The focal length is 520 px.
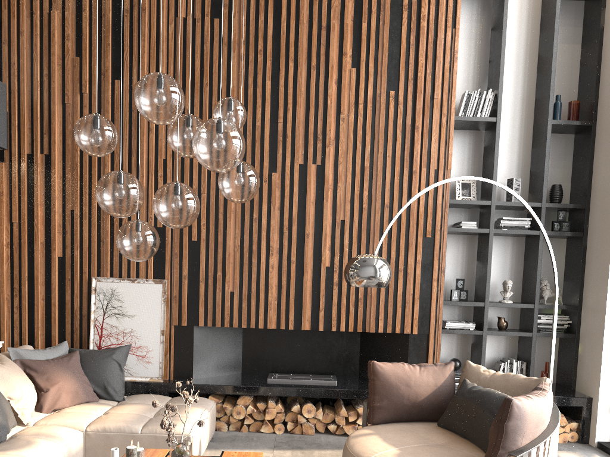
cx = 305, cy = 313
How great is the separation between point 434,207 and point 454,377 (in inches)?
69.4

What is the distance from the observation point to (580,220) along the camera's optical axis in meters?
5.33

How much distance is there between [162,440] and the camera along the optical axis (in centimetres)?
390

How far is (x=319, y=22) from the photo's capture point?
494cm

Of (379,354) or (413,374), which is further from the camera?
(379,354)

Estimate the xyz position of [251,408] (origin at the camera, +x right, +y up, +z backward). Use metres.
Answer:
(-0.52, -0.92, -5.05)

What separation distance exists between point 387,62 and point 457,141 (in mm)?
1141

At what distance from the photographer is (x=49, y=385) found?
4.23 m

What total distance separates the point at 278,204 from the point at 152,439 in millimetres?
2481

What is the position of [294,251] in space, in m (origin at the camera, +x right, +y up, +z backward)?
(-0.10, 0.60, -5.08)

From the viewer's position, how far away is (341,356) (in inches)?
222

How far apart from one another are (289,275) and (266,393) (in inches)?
45.9

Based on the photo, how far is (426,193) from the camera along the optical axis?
507 cm

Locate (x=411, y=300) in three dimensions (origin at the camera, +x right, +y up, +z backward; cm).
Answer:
(106, 13, -515)

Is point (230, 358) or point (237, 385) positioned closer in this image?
point (237, 385)

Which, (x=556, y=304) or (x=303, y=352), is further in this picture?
(x=303, y=352)

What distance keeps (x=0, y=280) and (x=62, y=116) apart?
1.70 meters

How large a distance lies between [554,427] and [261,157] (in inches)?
136

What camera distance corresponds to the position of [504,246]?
5598 mm

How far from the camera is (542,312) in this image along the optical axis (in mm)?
5660

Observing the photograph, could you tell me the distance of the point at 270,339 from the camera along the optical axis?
5.63 metres
